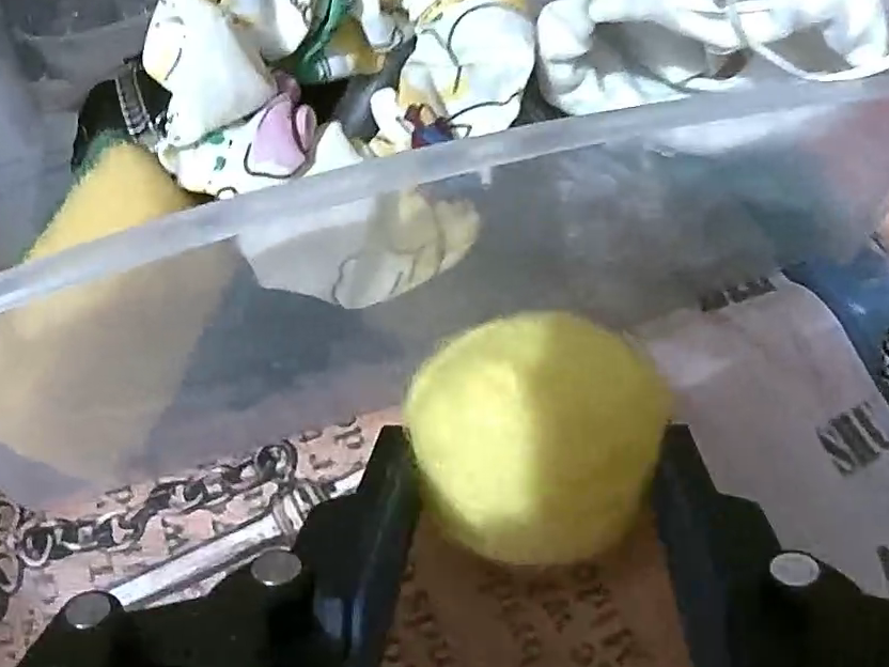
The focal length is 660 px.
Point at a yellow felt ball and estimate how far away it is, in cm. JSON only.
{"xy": [540, 416], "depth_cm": 10.1}
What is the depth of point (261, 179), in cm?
10.7
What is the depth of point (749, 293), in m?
0.180
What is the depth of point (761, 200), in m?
0.148
